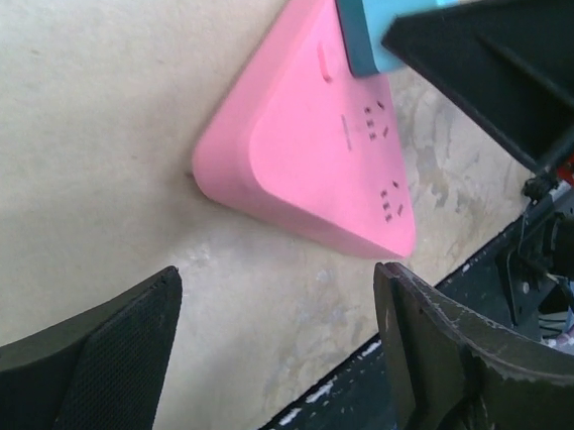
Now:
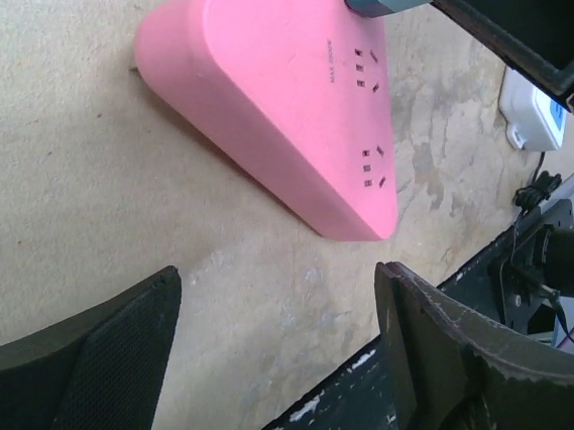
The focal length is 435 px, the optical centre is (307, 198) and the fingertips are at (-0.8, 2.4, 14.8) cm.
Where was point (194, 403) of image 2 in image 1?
[221, 388]
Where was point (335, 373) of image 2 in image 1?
[347, 361]
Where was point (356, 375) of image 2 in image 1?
[366, 362]
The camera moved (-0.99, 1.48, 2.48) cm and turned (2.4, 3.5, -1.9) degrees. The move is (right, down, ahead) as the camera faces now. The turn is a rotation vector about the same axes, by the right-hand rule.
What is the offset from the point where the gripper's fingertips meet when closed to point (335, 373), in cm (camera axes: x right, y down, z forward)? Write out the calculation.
In image 1: (347, 361)
Lens distortion: small
With the camera's turn undone = (347, 361) rotated by (-2.4, -3.5, 1.9) degrees = (315, 382)
Parallax in x = 315 - 335 = -20 px
Pixels from centre = 315 - 307 = 8 px
Depth = (focal length * move right - pixels from centre * move ahead) / parallax = (435 * (-0.99) - 8 * 2.48) / (-20) = (-430.65 - 19.84) / (-20) = -450.49 / (-20) = 22.5 cm
Right of the camera = (x - centre x) * depth / focal length = (335 - 307) * 22.5 / 435 = 1.4 cm
Down from the camera = (y - centre y) * depth / focal length = (373 - 198) * 22.5 / 435 = 9.1 cm
From the fingertips = (right, down, depth) - fingertips = (1.4, 9.1, 22.5) - (-0.8, 2.4, 14.8) = (2.2, 6.7, 7.7) cm
Would closing now pinch that exact spot? no
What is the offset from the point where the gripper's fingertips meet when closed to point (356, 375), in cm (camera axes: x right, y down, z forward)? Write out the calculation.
In image 1: (366, 362)
Lens distortion: small
With the camera's turn undone = (366, 362) rotated by (-2.4, -3.5, 1.9) degrees = (334, 384)
Parallax in x = 334 - 356 = -22 px
Pixels from centre = 334 - 307 = 27 px
Depth = (focal length * move right - pixels from centre * move ahead) / parallax = (435 * (-0.99) - 27 * 2.48) / (-22) = (-430.65 - 66.96) / (-22) = -497.61 / (-22) = 22.6 cm
Right of the camera = (x - centre x) * depth / focal length = (356 - 307) * 22.6 / 435 = 2.5 cm
Down from the camera = (y - centre y) * depth / focal length = (375 - 198) * 22.6 / 435 = 9.2 cm
From the fingertips = (right, down, depth) - fingertips = (2.5, 9.2, 22.6) - (-0.8, 2.4, 14.8) = (3.3, 6.8, 7.8) cm
Would closing now pinch that exact spot? no
